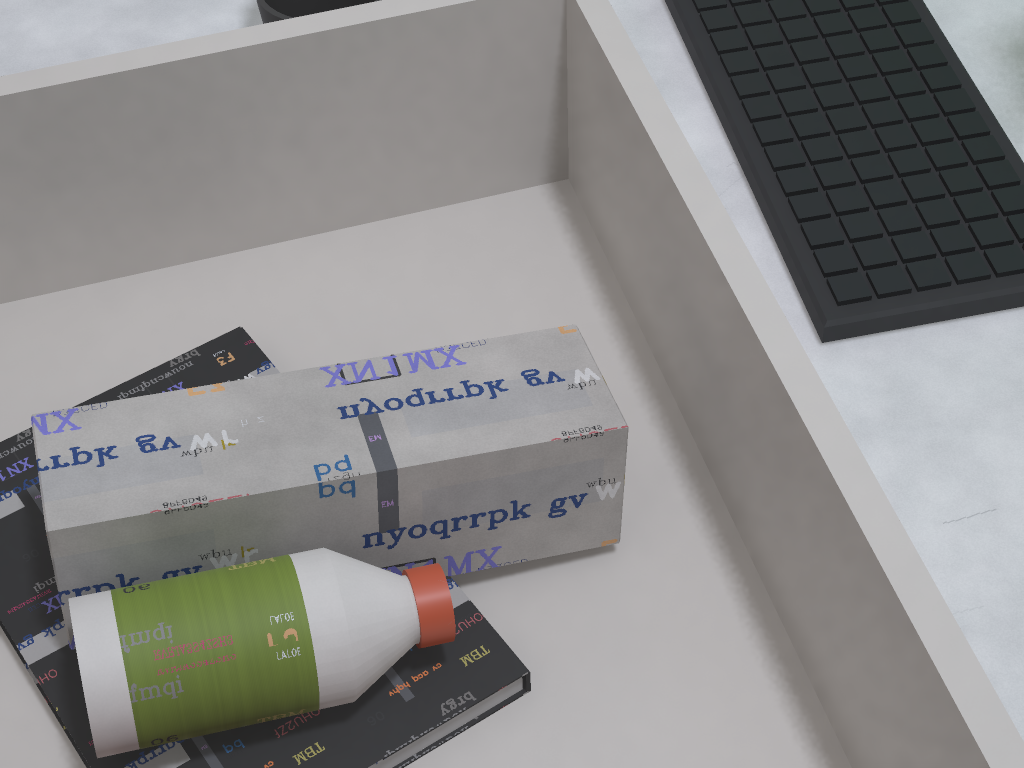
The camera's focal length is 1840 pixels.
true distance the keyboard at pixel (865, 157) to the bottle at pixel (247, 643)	16 inches
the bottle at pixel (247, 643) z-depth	26 inches
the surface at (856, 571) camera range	25 inches
